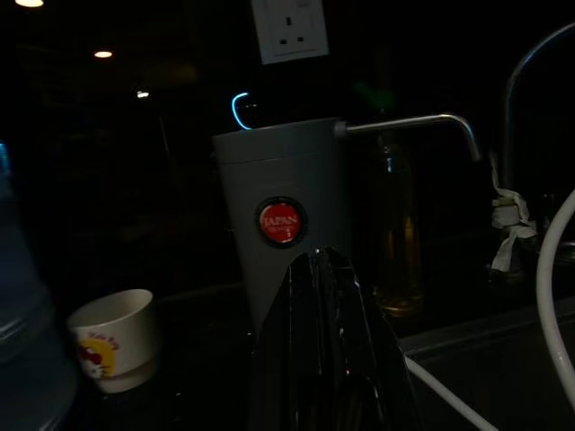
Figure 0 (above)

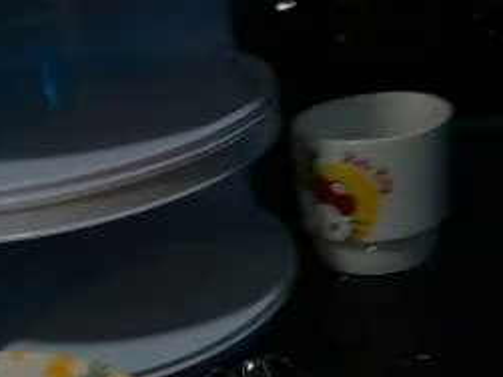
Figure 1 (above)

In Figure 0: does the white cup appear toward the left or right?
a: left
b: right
a
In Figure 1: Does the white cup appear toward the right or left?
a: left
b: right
b
